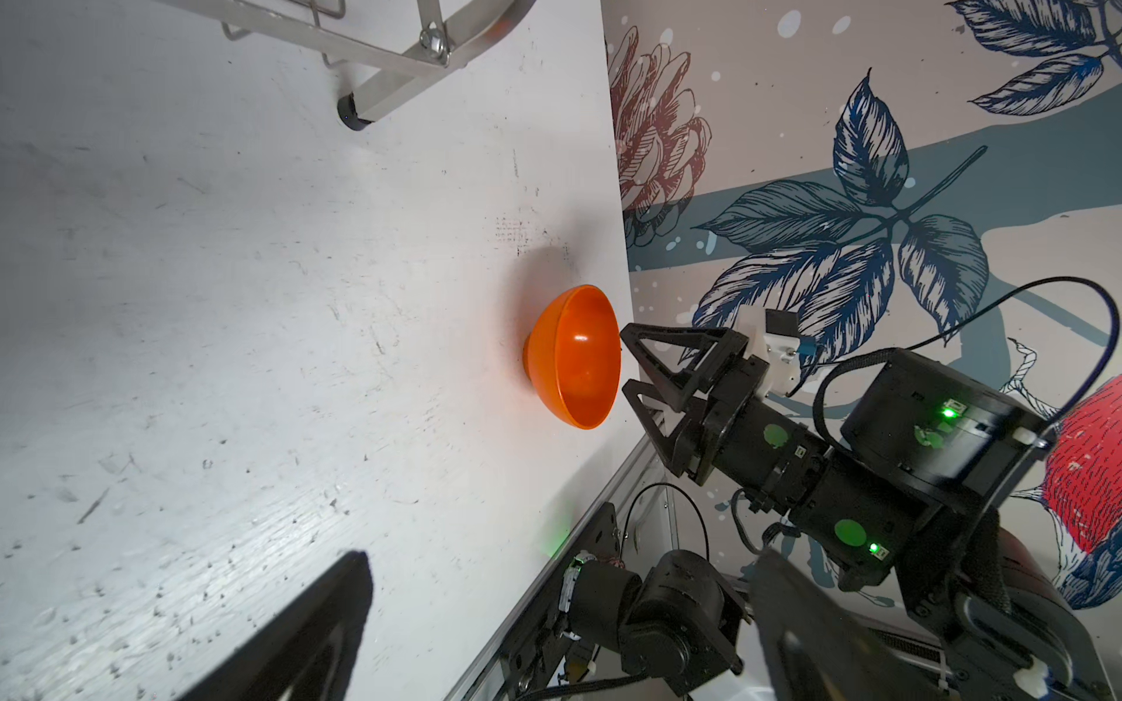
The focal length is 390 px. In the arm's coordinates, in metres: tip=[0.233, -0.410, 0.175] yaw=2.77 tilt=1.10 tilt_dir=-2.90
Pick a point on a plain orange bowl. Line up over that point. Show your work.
Plain orange bowl: pixel (570, 351)
Going straight down, the gripper lands at: (253, 478)
Error right in the picture ≈ 0.232 m
Error up in the picture ≈ 0.062 m
Picture right, in the arm's axes = (cos(yaw), sin(yaw)) = (cos(2.77), sin(2.77)) = (-0.932, 0.363)
Picture up, in the arm's axes = (-sin(yaw), cos(yaw)) = (-0.363, -0.932)
Move = error right · picture right + error up · picture up = 0.232 · (-0.932, 0.363) + 0.062 · (-0.363, -0.932) = (-0.239, 0.026) m
Target = tip + move = (0.233, -0.410) + (-0.239, 0.026) = (-0.006, -0.384) m
Length of the move = √((-0.239)² + 0.026²) = 0.240 m
Lined up already (within 0.02 m)? 0.240 ≥ 0.02, so no
